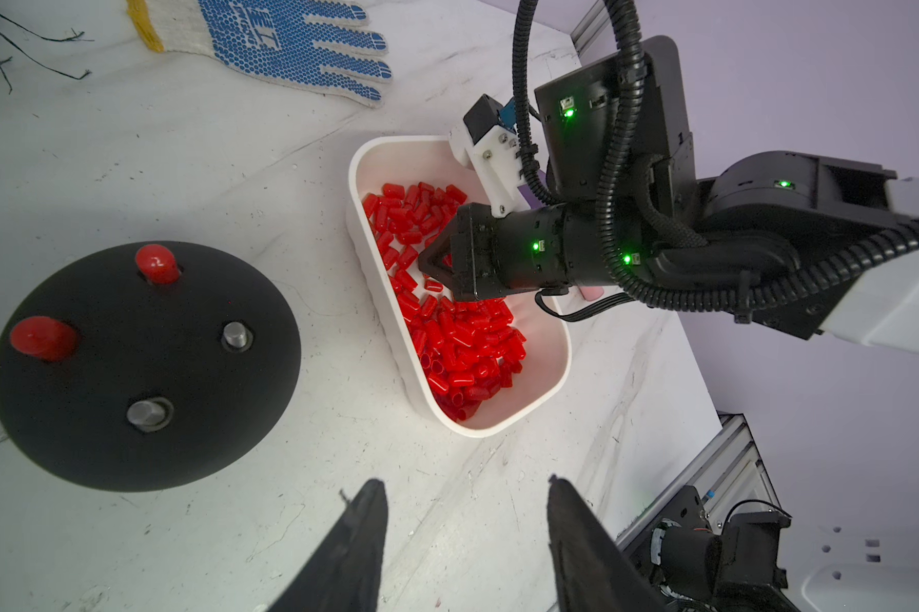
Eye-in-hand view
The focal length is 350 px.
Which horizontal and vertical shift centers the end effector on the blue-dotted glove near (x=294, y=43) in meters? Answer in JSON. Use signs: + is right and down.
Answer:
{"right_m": -0.176, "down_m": -0.148}
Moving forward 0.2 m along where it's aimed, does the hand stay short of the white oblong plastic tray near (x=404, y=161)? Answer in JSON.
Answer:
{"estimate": true}
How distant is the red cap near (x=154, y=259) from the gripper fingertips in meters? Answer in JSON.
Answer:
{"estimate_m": 0.152}
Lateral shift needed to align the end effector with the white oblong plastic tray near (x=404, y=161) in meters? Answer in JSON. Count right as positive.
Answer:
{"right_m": -0.064}
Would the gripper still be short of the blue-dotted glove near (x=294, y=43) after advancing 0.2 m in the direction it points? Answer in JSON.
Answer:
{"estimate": true}
